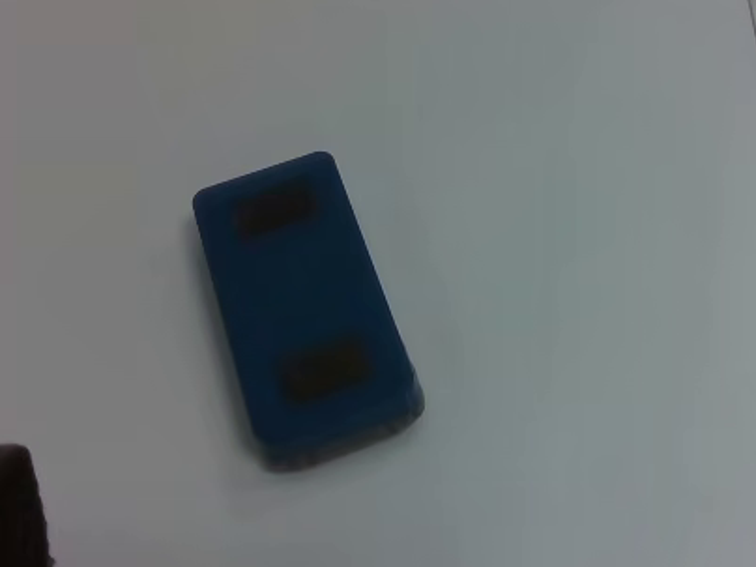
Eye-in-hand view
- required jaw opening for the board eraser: 55mm
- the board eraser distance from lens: 391mm
